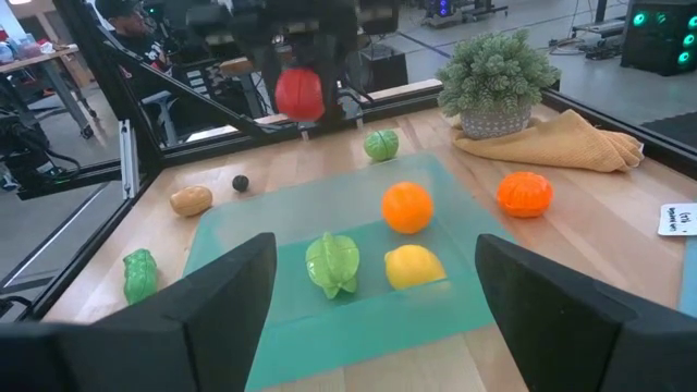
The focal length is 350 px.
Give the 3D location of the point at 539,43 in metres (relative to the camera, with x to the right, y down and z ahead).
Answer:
(2.009, -1.575, 3.667)

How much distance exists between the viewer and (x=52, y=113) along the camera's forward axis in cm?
391.4

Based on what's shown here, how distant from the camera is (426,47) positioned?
411.3 centimetres

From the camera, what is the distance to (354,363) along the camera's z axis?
26.4 cm

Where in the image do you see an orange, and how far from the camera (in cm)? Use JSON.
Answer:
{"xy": [408, 207], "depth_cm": 35.5}

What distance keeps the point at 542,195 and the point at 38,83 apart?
483.1 centimetres

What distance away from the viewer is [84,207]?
8.865 feet

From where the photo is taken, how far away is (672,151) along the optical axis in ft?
1.250

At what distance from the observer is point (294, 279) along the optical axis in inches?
14.19

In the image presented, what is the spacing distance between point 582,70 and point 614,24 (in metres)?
0.680

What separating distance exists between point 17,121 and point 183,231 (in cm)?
44.7

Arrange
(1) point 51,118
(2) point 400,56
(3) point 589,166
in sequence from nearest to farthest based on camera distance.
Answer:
(3) point 589,166
(2) point 400,56
(1) point 51,118

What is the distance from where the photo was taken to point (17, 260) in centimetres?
220.7

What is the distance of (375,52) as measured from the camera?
247.8 centimetres

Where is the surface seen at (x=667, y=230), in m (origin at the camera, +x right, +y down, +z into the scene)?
(0.283, 0.032, 0.310)

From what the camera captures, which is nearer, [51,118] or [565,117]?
[565,117]

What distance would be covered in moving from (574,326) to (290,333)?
0.629 ft

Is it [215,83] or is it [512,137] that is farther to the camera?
[215,83]
